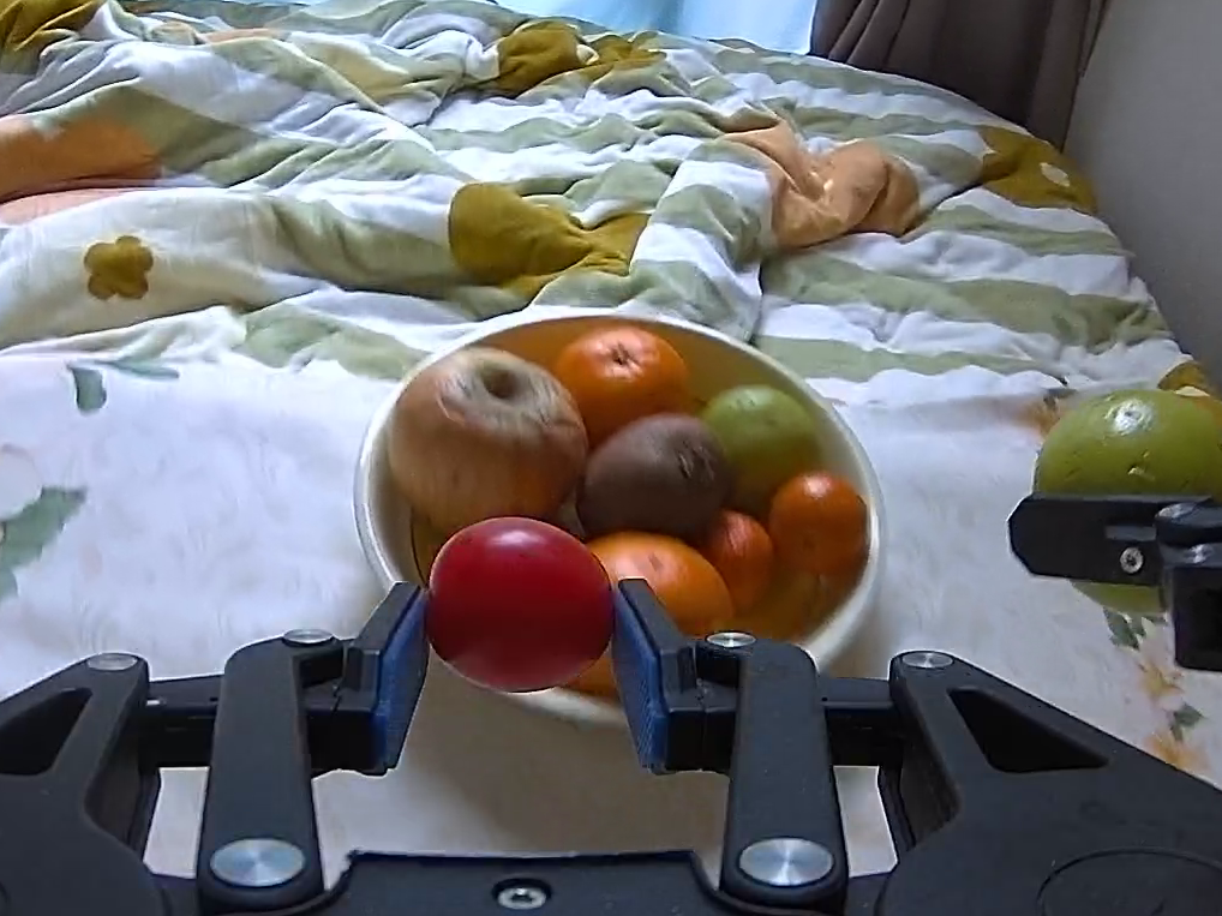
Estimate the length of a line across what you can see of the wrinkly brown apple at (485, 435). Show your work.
Physical span ≈ 6.8 cm
Endpoints: (388, 449), (583, 422)
Span in pixels = √((583 − 388)² + (449 − 422)²) = 197 px
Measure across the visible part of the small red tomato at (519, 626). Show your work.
Physical span ≈ 2.8 cm
Endpoints: (519, 518), (519, 690)
Span in pixels = 690 − 518 = 172 px
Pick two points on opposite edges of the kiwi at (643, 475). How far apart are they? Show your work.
Physical span ≈ 5.1 cm
Endpoints: (583, 473), (732, 479)
Span in pixels = √((732 − 583)² + (479 − 473)²) = 149 px
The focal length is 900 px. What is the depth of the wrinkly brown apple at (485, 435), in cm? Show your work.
Distance from the camera = focal length × physical span / span in pixels = 900 × 6.8 / 197 = 31.1 cm
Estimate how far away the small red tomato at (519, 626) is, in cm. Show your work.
Distance from the camera = focal length × physical span / span in pixels = 900 × 2.8 / 172 = 14.7 cm
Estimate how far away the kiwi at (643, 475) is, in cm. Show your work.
Distance from the camera = focal length × physical span / span in pixels = 900 × 5.1 / 149 = 30.8 cm
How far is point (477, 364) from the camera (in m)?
0.317
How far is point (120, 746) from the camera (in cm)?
8.0
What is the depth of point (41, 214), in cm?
74.5
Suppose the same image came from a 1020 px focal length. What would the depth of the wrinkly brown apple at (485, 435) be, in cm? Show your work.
Distance from the camera = focal length × physical span / span in pixels = 1020 × 6.8 / 197 = 35.2 cm
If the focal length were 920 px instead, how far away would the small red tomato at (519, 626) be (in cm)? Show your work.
Distance from the camera = focal length × physical span / span in pixels = 920 × 2.8 / 172 = 15.0 cm
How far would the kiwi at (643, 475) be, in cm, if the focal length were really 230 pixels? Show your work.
Distance from the camera = focal length × physical span / span in pixels = 230 × 5.1 / 149 = 7.9 cm
